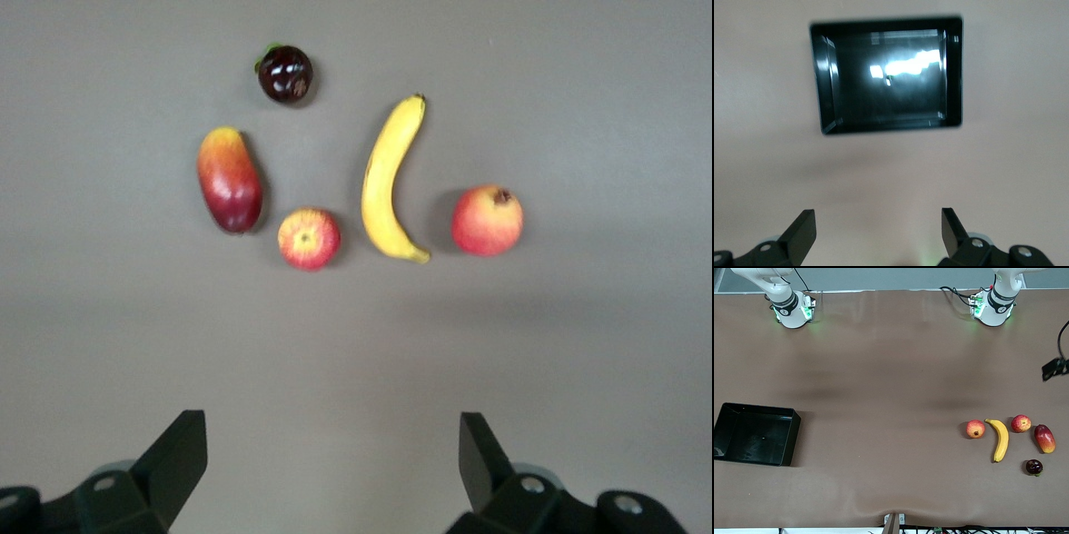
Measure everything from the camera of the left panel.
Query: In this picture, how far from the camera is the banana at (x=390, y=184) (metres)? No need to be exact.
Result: 0.49 metres
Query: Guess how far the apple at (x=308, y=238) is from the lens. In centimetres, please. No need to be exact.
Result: 48 centimetres
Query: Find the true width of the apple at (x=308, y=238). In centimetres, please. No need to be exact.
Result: 7 centimetres
